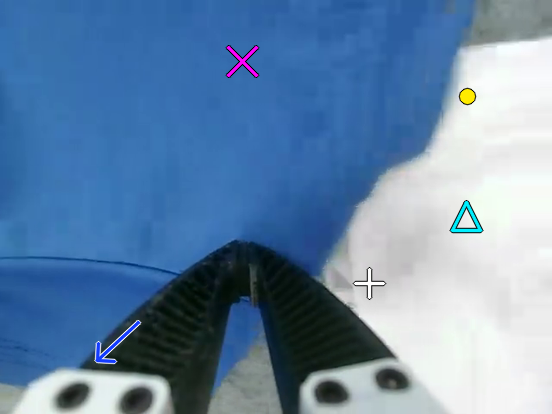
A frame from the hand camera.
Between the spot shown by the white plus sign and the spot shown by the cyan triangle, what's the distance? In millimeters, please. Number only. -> 41
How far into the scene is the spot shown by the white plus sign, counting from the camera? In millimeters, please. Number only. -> 145
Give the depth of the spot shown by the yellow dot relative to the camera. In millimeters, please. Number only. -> 119
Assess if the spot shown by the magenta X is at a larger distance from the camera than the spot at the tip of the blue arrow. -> yes
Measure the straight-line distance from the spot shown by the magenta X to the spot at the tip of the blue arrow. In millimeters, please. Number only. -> 85
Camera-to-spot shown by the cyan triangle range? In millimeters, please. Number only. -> 131
